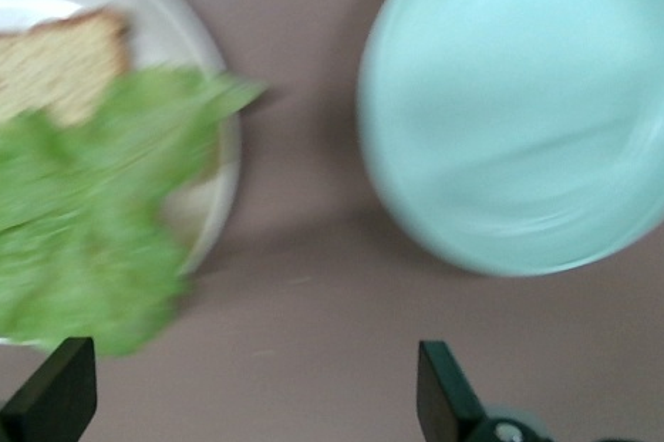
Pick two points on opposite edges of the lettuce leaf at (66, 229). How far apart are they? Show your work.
True size ~ 12.9 cm
Edges: (25, 341), (124, 76)
Size in the image = sqrt((124 - 25)**2 + (341 - 76)**2) = 283 px
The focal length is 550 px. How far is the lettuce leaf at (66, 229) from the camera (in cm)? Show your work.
Distance = focal length * true size / size in the image = 550 * 12.9 / 283 = 25.1 cm
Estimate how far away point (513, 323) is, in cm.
33.8
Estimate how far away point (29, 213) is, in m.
0.240
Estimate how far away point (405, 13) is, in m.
0.279
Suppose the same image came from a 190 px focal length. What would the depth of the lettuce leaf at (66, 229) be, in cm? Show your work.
Distance = focal length * true size / size in the image = 190 * 12.9 / 283 = 8.7 cm
